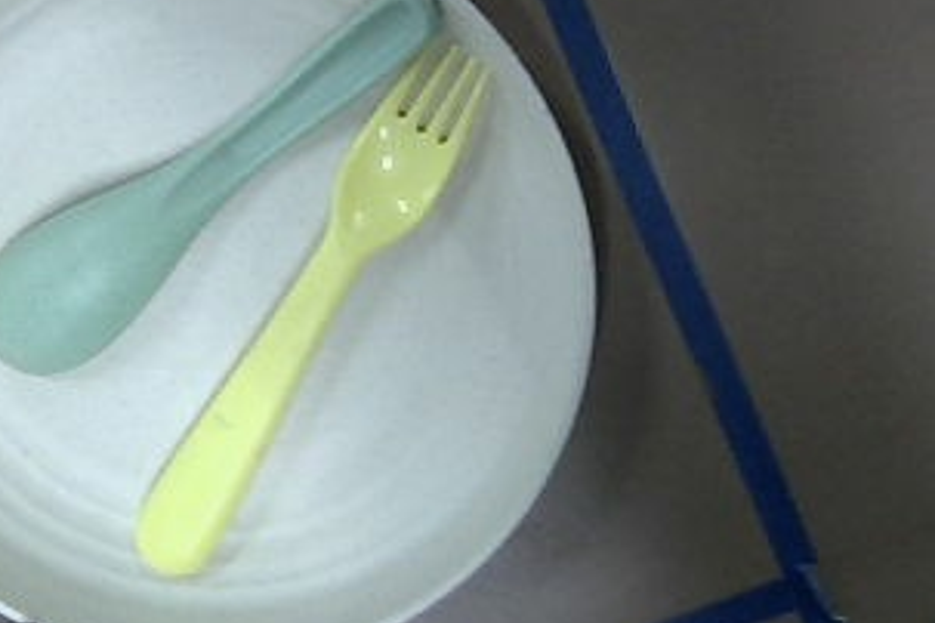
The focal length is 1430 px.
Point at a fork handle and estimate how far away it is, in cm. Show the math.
Pixel: (189, 507)
Opposite edges: (157, 568), (334, 236)
Apparent size = sqrt((334 - 157)^2 + (568 - 236)^2) = 376 px
Physical size: about 10.0 cm
Depth = focal length * physical size / apparent size = 1430 * 10.0 / 376 = 38.0 cm
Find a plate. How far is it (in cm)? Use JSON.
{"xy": [87, 35], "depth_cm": 35.6}
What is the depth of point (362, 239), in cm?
34.9
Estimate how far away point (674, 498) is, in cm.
37.2
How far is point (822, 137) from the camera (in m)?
0.354
